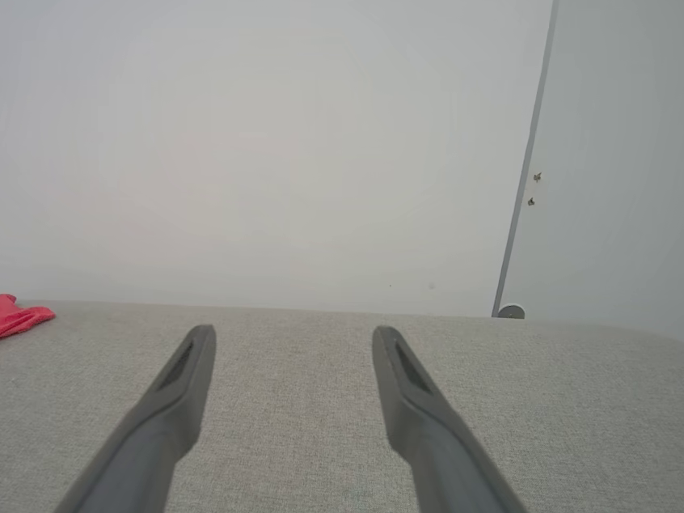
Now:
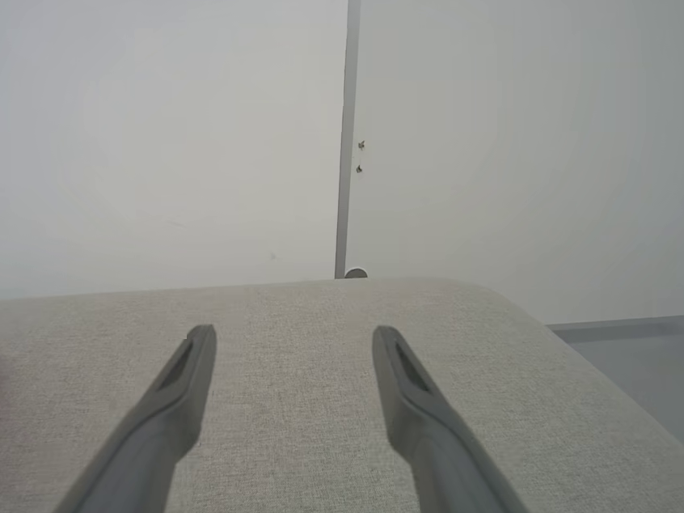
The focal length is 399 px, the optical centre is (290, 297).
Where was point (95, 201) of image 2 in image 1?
[268, 224]
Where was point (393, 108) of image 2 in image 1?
[577, 140]
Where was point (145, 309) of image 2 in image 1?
[325, 332]
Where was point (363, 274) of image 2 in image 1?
[520, 313]
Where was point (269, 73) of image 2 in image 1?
[451, 107]
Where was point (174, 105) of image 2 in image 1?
[352, 139]
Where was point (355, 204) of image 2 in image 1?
[521, 238]
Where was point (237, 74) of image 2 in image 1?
[418, 109]
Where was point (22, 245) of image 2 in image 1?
[202, 259]
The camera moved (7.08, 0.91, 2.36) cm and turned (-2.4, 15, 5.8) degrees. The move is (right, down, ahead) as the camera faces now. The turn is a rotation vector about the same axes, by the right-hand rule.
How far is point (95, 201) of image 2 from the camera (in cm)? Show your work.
Match in image 1: (268, 224)
Lens distortion: small
Without the rotation = (268, 224) rotated by (2.4, -15, -5.8) degrees = (150, 210)
Parallax in x = 150 − 95 = 55 px
Pixels from centre = 150 − 290 = -140 px
Depth = (focal length × move right − pixels from centre × move ahead) / parallax = (399 × 7.08 − (-140) × 2.36) / 55 = (2824.92 − (-330.4)) / 55 = 3155.32 / 55 = 57.4 cm
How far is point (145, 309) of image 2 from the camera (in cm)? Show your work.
Match in image 1: (325, 332)
Lens distortion: small
Without the rotation = (325, 332) rotated by (2.4, -15, -5.8) degrees = (223, 317)
Parallax in x = 223 − 145 = 78 px
Pixels from centre = 223 − 290 = -67 px
Depth = (focal length × move right − pixels from centre × move ahead) / parallax = (399 × 7.08 − (-67) × 2.36) / 78 = (2824.92 − (-158.12)) / 78 = 2983.04 / 78 = 38.2 cm
